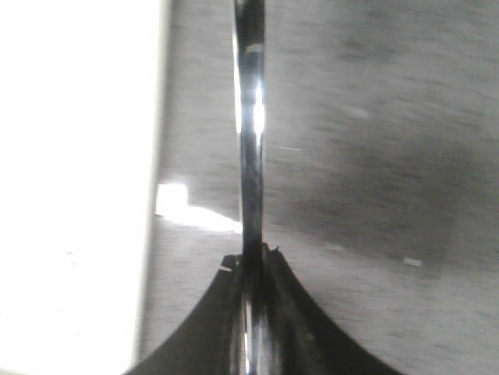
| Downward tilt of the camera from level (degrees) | 81 |
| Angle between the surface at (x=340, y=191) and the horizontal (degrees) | 0 |
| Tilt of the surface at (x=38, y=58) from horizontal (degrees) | 1 |
